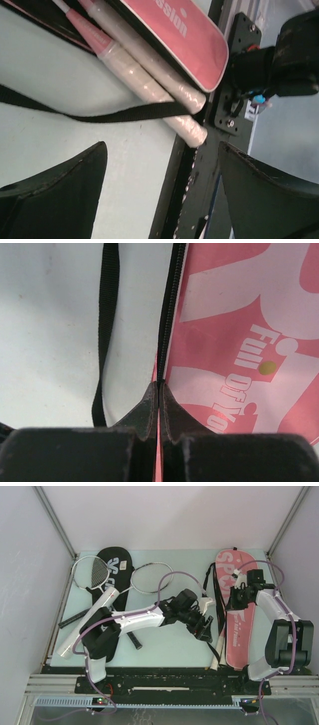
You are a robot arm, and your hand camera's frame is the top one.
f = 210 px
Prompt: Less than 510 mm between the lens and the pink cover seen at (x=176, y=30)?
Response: yes

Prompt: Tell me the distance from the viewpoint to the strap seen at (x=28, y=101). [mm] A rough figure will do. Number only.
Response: 196

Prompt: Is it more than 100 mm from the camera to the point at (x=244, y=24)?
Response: yes

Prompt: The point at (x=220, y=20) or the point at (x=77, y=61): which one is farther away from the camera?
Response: point at (x=220, y=20)

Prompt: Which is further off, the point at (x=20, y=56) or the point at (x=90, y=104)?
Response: point at (x=90, y=104)

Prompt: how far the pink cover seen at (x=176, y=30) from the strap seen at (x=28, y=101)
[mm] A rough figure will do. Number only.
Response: 160

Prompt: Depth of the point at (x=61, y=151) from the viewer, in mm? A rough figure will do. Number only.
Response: 213

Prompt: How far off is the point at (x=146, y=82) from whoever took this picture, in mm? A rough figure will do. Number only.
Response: 242

